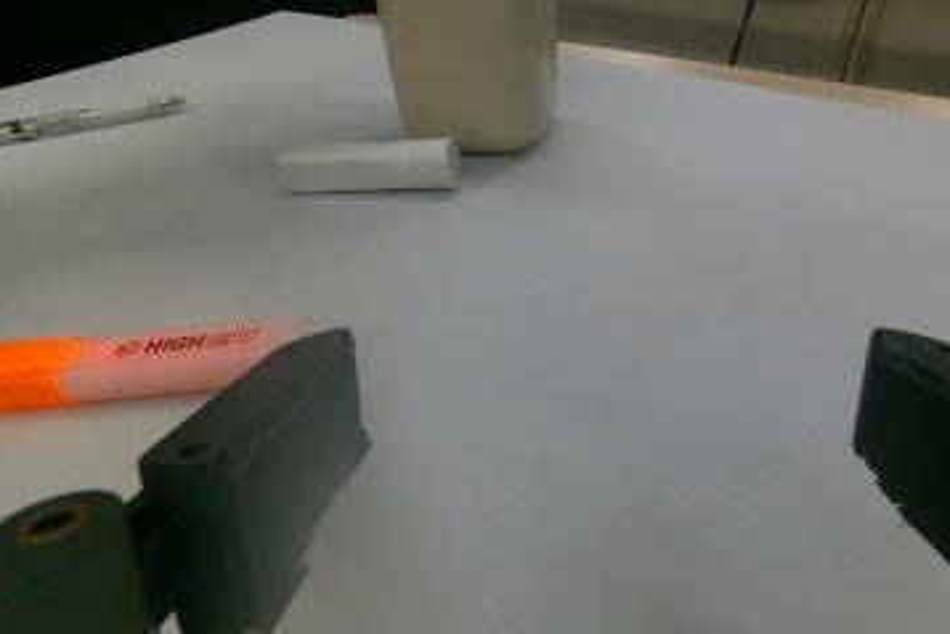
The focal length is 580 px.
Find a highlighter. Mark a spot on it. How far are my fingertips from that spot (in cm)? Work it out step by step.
Where the fingertips would meet: pixel (601, 359), depth ≈ 11.2 cm
Highlighter: pixel (141, 359), depth ≈ 18.8 cm
Ahead = object depth - fingertip depth = 18.8 - 11.2 = 7.6 cm
Right of the fingertips ≈ -14.5 cm
Down from the fingertips ≈ 0.6 cm
Distance = sqrt(ahead^2 + right^2 + down^2) = sqrt(7.6^2 + (-14.5)^2 + 0.6^2) = 16.4 cm
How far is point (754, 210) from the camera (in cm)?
27.7
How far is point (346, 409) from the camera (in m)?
0.087
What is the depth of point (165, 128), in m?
0.368
